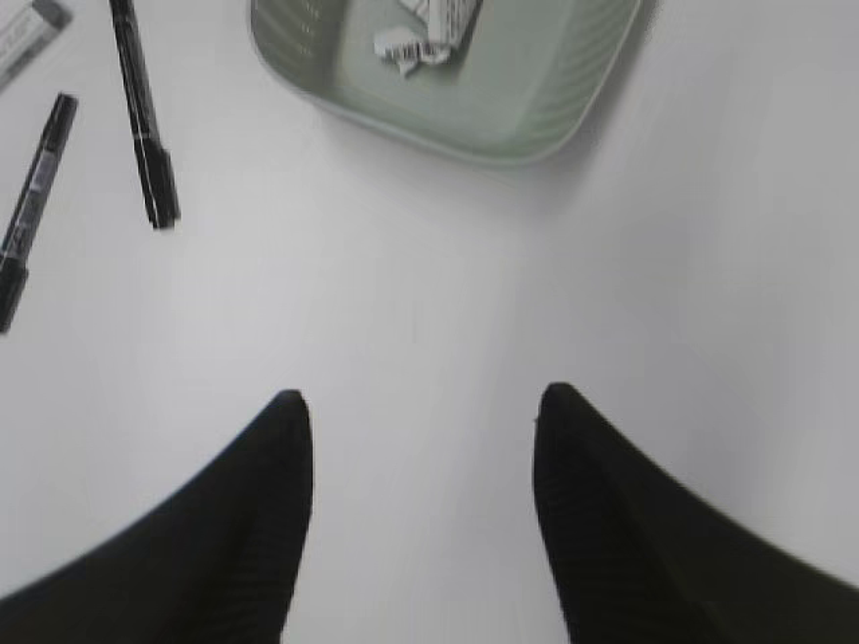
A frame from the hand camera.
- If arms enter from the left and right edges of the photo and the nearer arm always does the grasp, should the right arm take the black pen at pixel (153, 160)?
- No
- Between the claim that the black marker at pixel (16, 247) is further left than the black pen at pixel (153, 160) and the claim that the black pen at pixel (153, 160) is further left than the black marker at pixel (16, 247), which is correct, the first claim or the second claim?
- The first claim
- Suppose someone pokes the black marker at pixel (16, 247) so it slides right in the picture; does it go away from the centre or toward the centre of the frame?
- Toward the centre
